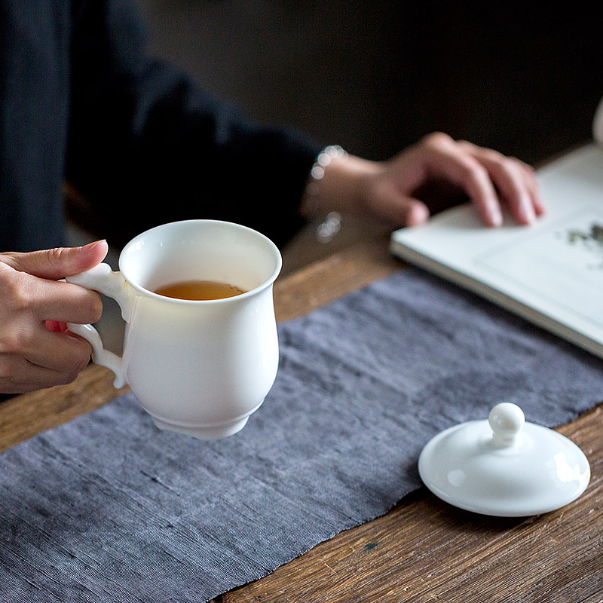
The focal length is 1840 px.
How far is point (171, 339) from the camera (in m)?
1.001
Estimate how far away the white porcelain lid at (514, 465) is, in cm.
103.2
